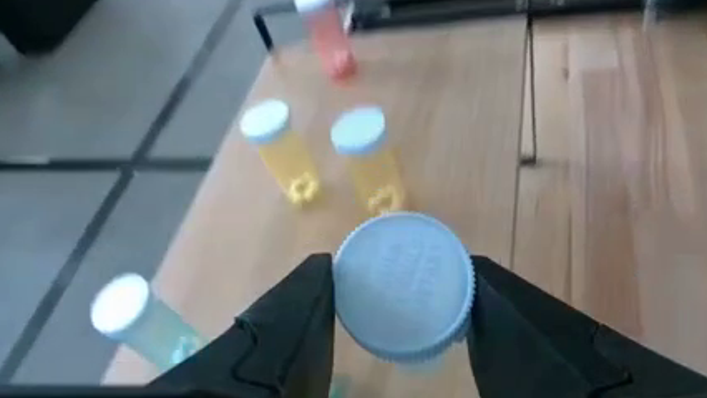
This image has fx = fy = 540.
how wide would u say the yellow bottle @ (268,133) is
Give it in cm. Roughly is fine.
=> About 2cm
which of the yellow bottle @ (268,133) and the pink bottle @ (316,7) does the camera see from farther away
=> The pink bottle
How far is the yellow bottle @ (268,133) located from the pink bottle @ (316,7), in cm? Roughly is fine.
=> About 12cm
